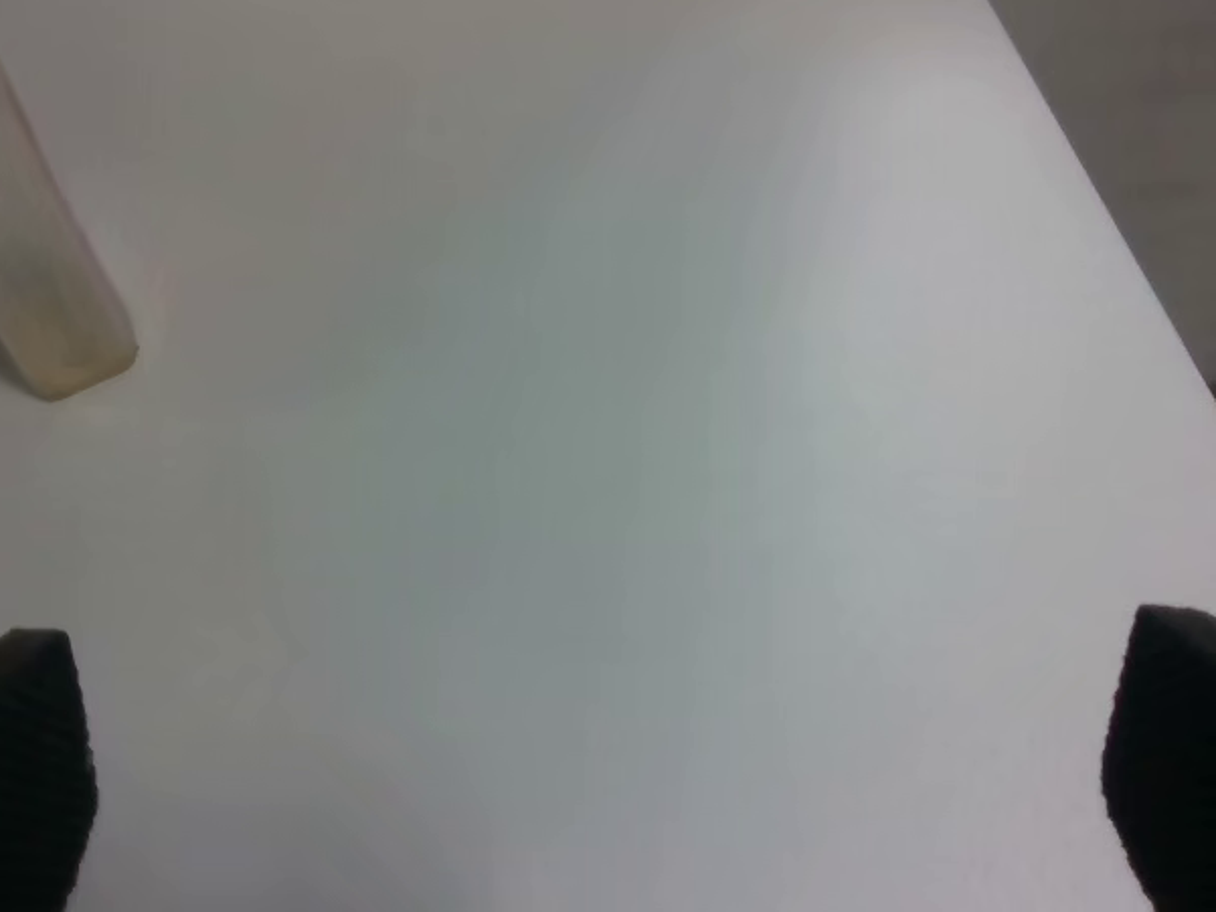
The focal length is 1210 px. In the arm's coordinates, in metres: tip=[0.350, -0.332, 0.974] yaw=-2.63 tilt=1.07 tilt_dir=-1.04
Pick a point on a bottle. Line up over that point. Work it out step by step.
Bottle: pixel (15, 223)
Where the gripper would land: below the image
Offset right in the image ≈ -0.209 m
Offset up in the image ≈ 0.289 m
Image right, in the arm's axes = (cos(yaw), sin(yaw)) = (cos(-2.63), sin(-2.63)) = (-0.872, -0.490)
Image up, in the arm's axes = (-sin(yaw), cos(yaw)) = (0.490, -0.872)
Move = offset right × image right + offset up × image up = -0.209 × (-0.872, -0.490) + 0.289 × (0.490, -0.872) = (0.324, -0.150) m
Goal = tip + move = (0.350, -0.332) + (0.324, -0.150) = (0.674, -0.482) m
Length of the move = √(0.324² + (-0.150)²) = 0.357 m
Lined up before moving (within 0.02 m)? 0.357 ≥ 0.02, so no
